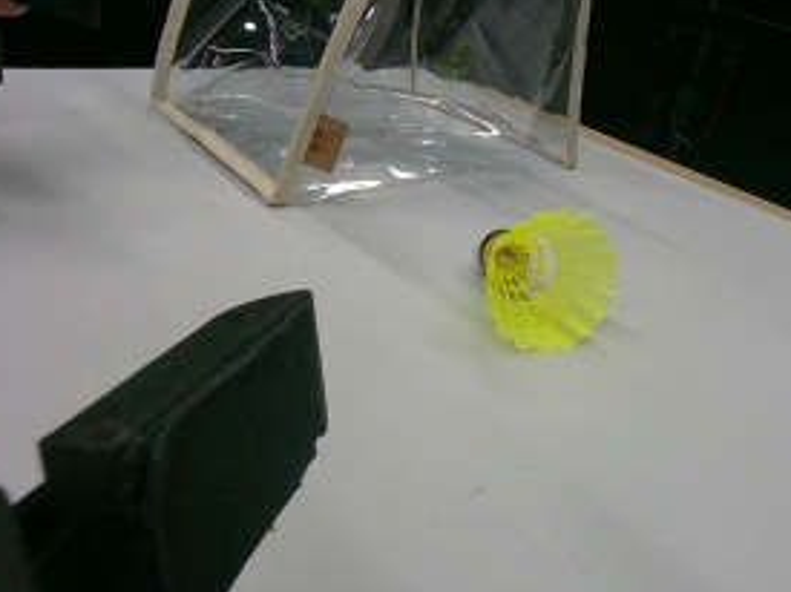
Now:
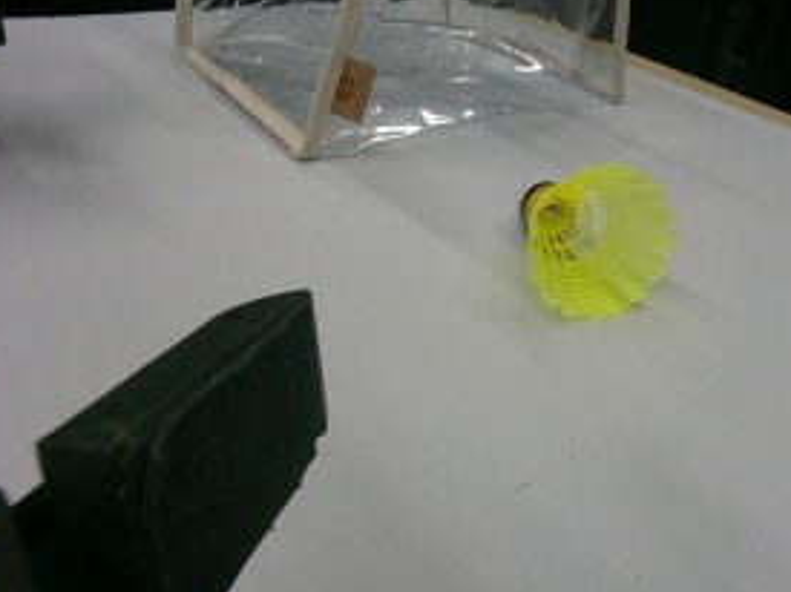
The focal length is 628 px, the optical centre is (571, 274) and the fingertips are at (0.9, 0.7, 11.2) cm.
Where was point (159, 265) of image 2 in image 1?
[133, 294]
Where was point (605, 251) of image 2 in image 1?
[555, 292]
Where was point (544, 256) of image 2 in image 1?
[499, 296]
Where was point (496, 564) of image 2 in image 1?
[452, 562]
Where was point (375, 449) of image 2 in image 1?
[337, 459]
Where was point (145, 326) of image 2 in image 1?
[119, 347]
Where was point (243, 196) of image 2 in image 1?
[215, 235]
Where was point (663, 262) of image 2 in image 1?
[607, 302]
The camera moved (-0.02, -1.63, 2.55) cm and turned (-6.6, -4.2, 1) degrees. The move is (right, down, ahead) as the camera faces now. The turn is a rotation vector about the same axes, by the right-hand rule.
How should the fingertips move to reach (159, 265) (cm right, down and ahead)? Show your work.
Match in image 1: (133, 294)
Lens distortion: small
With the camera's turn undone = (133, 294) rotated by (6.6, 4.2, -1) degrees = (197, 229)
Parallax in x = 197 − 159 = 38 px
Pixels from centre = 197 − 571 = -374 px
Depth = (focal length × move right − pixels from centre × move ahead) ÷ parallax = (628 × (-0.02) − (-374) × 2.55) ÷ 38 = (-12.56 − (-953.7)) ÷ 38 = 941.14 ÷ 38 = 24.8 cm
Right of the camera = (x − centre x) × depth ÷ focal length = (159 − 571) × 24.8 ÷ 628 = -16.3 cm
Down from the camera = (y − centre y) × depth ÷ focal length = (265 − 274) × 24.8 ÷ 628 = -0.4 cm
Offset = (right, down, depth) − fingertips = (-16.3, -0.4, 24.8) − (0.9, 0.7, 11.2) = (-17.2, -1.1, 13.6) cm
If I closed now, would that point be between the fingertips? no
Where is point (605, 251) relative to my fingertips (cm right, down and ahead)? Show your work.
Match in image 1: (555, 292)
Lens distortion: small
With the camera's turn undone = (555, 292) rotated by (6.6, 4.2, -1) degrees = (601, 219)
Parallax in y = 219 − 251 = -32 px
Pixels from centre = 219 − 274 = -55 px
Depth = (focal length × move down − pixels from centre × move ahead) ÷ parallax = (628 × (-1.63) − (-55) × 2.55) ÷ (-32) = (-1023.64 − (-140.25)) ÷ (-32) = -883.39 ÷ (-32) = 27.6 cm
Right of the camera = (x − centre x) × depth ÷ focal length = (605 − 571) × 27.6 ÷ 628 = 1.5 cm
Down from the camera = (y − centre y) × depth ÷ focal length = (251 − 274) × 27.6 ÷ 628 = -1.0 cm
Offset = (right, down, depth) − fingertips = (1.5, -1.0, 27.6) − (0.9, 0.7, 11.2) = (0.6, -1.7, 16.4) cm
If I closed now, would that point be between the fingertips? no
